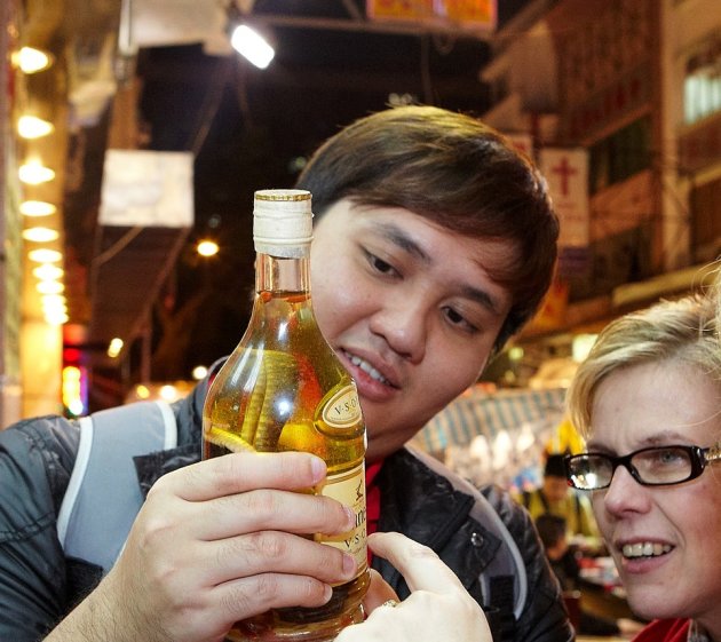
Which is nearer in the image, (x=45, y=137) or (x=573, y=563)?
(x=45, y=137)

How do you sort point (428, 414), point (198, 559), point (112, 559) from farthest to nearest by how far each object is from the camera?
point (428, 414), point (112, 559), point (198, 559)

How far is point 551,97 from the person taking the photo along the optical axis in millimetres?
21469

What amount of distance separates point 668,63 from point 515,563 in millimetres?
19052

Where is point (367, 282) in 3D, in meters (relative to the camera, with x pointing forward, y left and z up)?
(2.29, -0.02, 0.09)

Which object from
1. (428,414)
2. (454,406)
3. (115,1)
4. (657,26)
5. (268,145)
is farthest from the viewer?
(268,145)

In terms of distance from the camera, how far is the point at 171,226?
1043 cm

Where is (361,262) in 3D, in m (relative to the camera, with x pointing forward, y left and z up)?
(2.32, 0.00, 0.14)

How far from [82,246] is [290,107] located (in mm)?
25531

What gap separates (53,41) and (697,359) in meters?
4.04

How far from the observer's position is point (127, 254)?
1176 centimetres

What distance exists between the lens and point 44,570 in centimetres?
190

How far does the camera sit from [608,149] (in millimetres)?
22406

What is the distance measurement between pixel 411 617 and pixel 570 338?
21.6 metres

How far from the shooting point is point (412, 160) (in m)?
2.46

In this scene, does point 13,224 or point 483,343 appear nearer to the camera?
point 483,343

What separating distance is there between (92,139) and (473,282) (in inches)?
188

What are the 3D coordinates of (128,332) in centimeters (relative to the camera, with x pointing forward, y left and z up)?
(2016, 490, -24)

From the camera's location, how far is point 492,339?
2570mm

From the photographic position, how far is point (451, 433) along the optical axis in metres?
13.1

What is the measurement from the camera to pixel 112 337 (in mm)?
20688

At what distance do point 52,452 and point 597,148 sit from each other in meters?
22.4
